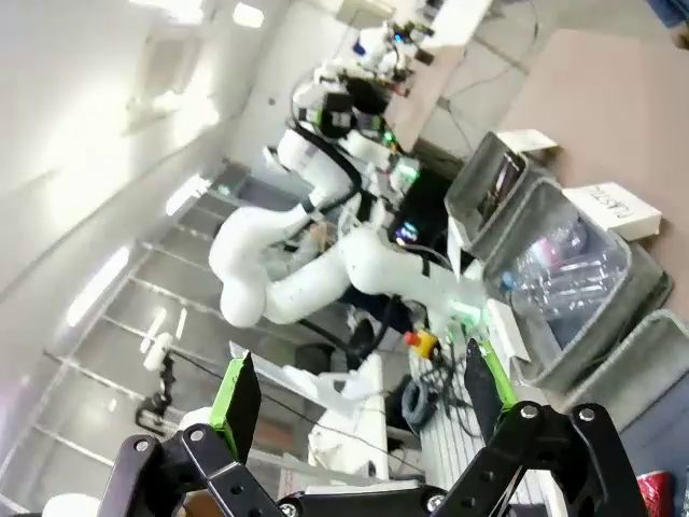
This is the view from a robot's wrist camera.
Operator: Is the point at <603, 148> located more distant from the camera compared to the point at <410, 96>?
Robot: No.
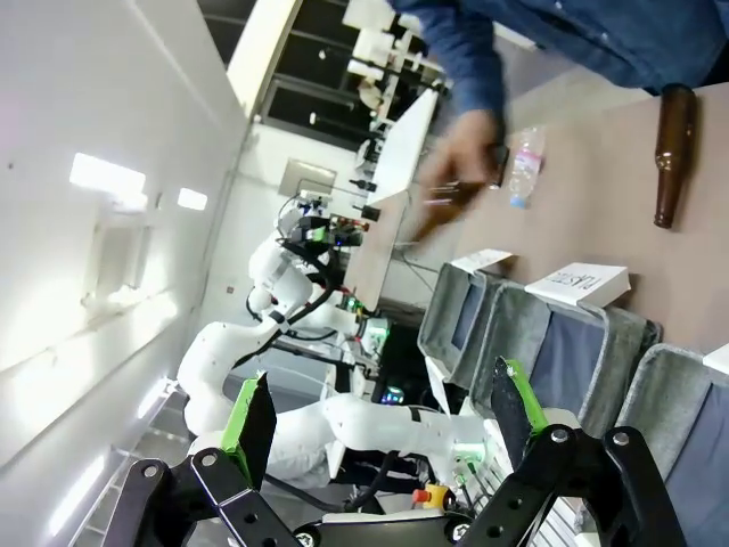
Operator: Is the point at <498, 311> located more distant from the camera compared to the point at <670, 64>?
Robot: Yes.
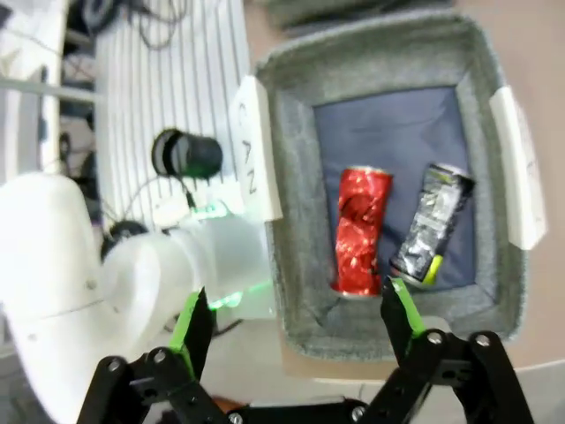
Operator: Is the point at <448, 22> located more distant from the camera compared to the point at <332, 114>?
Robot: No.
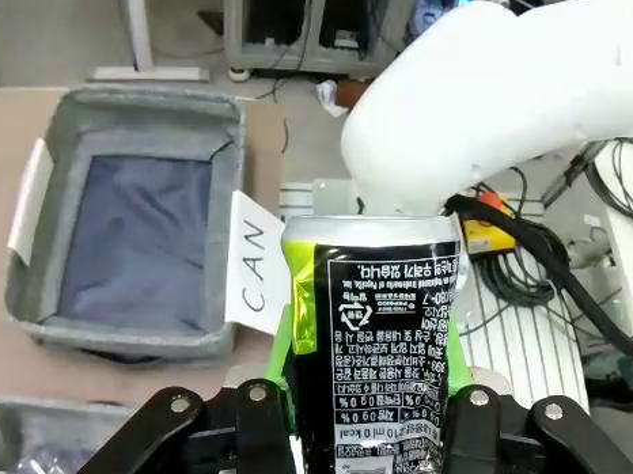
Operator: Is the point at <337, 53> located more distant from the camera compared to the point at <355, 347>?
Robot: Yes.
